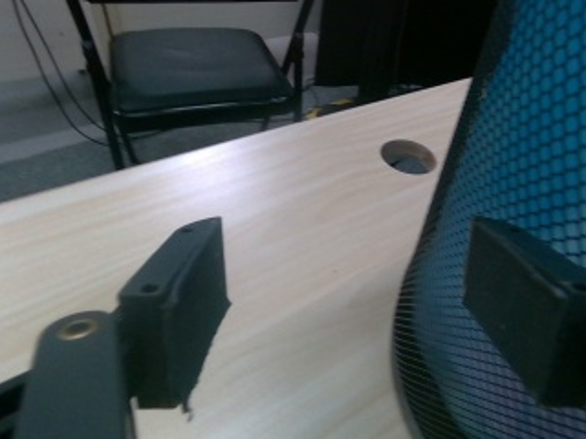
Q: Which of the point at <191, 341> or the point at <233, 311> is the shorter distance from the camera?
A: point at <191, 341>
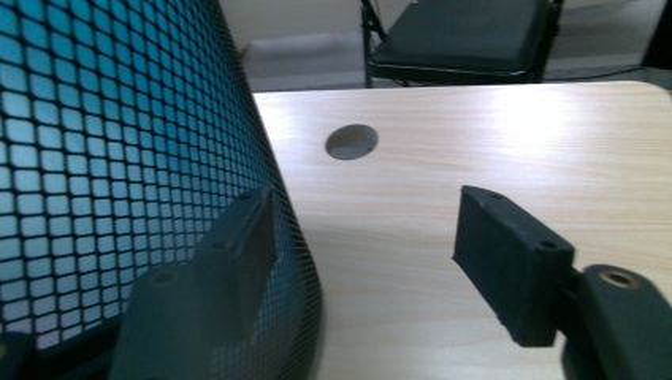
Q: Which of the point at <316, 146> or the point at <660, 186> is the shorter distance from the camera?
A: point at <660, 186>
